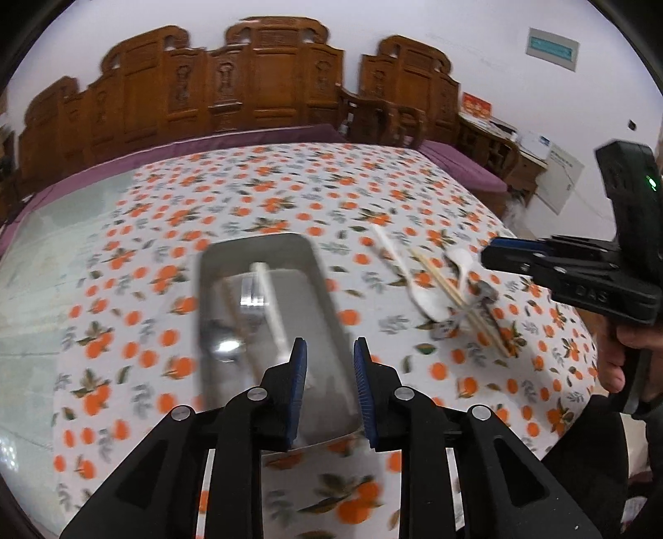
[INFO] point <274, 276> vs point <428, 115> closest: point <274, 276>
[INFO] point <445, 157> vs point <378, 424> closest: point <378, 424>
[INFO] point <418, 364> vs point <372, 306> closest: point <418, 364>
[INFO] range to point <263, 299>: 0.252 m
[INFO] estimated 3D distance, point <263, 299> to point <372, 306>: 0.122 m
